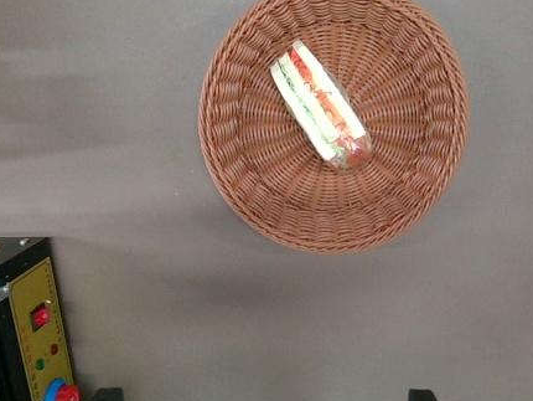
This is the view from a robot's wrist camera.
The sandwich has a width of 0.05 meters.
Comparing the sandwich and the basket, the smaller distance from the camera belongs to the sandwich.
The Euclidean distance from the basket at (265, 185) to the sandwich at (321, 104) measures 0.15 meters.
